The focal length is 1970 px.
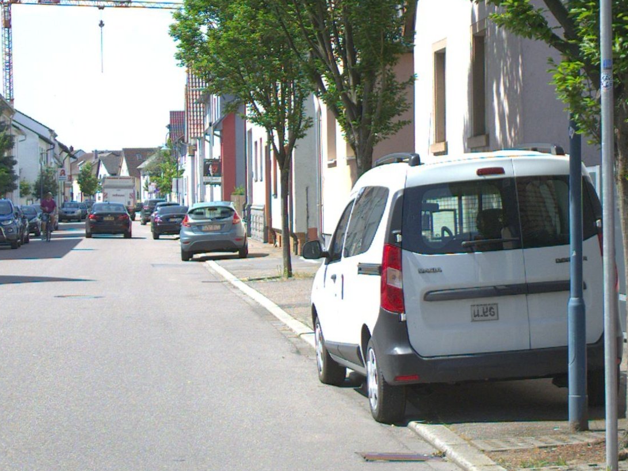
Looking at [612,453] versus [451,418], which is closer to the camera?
[612,453]

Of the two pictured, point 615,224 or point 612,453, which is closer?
point 612,453

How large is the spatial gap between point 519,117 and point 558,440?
12311 millimetres

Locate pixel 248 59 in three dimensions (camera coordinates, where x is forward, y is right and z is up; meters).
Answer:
(36.32, -1.20, 3.22)

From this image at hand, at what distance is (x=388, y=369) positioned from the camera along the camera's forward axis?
13646 millimetres

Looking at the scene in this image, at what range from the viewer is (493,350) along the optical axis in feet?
42.7

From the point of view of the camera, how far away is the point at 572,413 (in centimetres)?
1351

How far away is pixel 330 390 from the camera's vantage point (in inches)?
626

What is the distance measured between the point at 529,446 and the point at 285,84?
80.0 ft

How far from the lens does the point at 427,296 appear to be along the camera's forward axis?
42.8 ft

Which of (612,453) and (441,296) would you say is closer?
(612,453)

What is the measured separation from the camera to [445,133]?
2970cm

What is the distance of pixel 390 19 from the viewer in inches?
886

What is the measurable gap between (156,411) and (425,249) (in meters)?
2.47

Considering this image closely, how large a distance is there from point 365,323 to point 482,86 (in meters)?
12.6

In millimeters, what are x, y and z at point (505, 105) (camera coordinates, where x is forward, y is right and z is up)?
(24883, 2401, 1629)

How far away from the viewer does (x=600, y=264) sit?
13.2 m

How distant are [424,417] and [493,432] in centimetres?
128

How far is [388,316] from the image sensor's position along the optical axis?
13308 mm

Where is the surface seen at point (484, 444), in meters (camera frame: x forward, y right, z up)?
(12.02, 1.04, -1.26)

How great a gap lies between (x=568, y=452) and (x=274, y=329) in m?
11.4
